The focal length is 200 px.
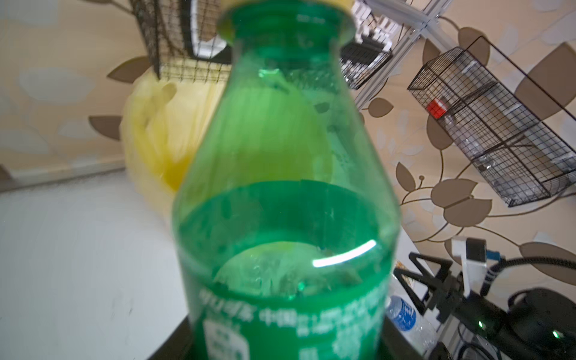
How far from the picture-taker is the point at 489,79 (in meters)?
0.498

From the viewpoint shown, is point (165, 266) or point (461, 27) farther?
point (461, 27)

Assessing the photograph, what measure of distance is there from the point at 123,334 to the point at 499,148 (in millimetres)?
821

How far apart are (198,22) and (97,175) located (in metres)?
0.418

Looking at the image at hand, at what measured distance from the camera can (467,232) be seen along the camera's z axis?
2.081 ft

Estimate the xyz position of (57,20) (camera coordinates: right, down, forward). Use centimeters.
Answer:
(-28.5, -18.5, 25.0)

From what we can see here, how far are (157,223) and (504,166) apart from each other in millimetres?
766

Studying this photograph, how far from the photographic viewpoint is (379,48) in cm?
31.9

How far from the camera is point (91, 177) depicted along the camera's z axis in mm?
423

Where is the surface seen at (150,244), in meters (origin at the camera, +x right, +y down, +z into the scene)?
(-0.276, 0.124, 0.404)

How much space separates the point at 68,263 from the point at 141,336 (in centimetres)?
17.2

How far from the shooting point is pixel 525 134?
467 millimetres

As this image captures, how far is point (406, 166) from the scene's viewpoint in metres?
0.733

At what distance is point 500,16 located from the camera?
0.473 metres

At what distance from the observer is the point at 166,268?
1.299ft

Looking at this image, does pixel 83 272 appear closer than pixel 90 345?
No

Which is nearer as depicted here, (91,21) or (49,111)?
(91,21)

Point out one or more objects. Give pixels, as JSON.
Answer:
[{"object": "green bottle", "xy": [281, 187]}]
